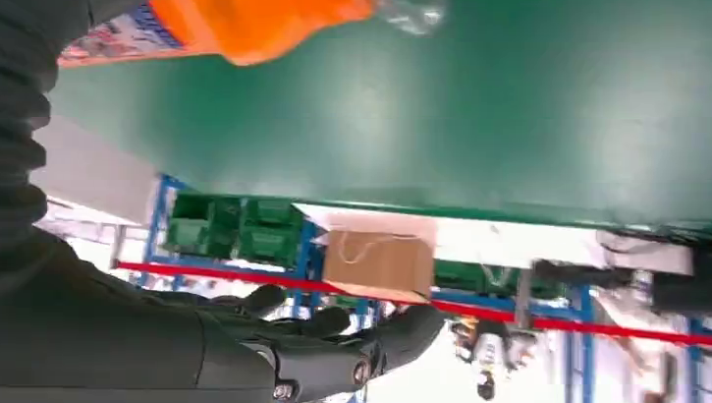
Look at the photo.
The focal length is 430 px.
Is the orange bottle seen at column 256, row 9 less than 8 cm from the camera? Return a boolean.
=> False
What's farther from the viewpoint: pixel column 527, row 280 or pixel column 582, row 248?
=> Pixel column 527, row 280
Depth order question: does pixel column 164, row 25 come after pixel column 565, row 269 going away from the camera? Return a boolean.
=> False
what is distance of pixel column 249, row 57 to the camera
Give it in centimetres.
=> ~18.2 cm
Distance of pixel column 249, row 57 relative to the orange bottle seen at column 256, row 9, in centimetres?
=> ~2.5 cm
